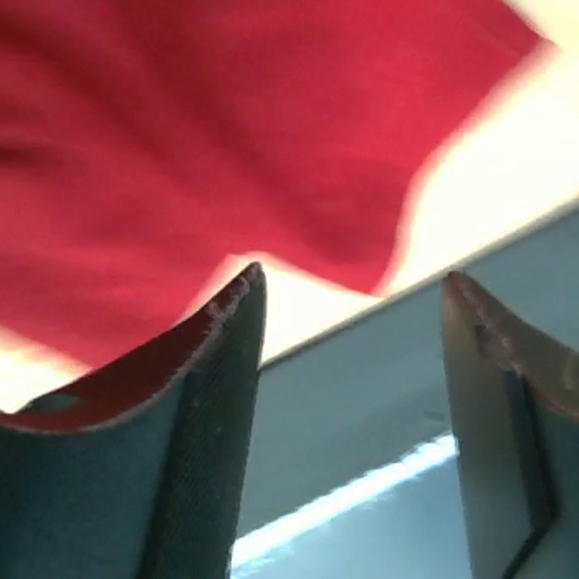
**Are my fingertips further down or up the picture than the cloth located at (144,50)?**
down

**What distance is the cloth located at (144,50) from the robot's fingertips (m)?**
0.122 m

